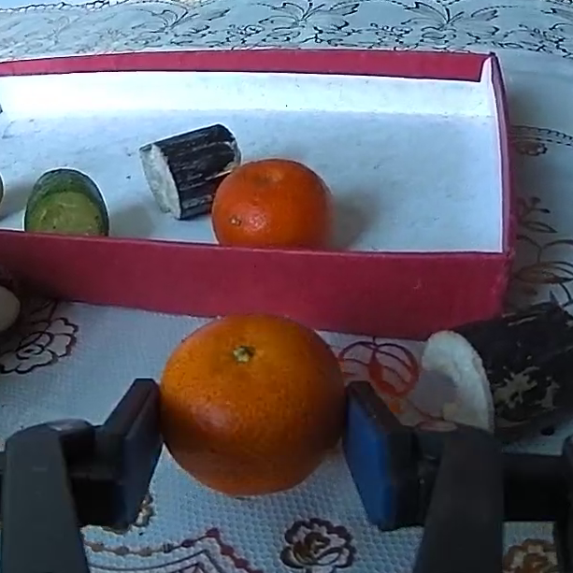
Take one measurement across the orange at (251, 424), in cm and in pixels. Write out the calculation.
True size ≈ 3.6 cm
Edge pixels: (251, 315), (251, 494)
Size in pixels = 494 - 315 = 179 px
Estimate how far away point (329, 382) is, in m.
0.132
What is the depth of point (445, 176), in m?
0.296
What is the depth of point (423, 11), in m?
0.560
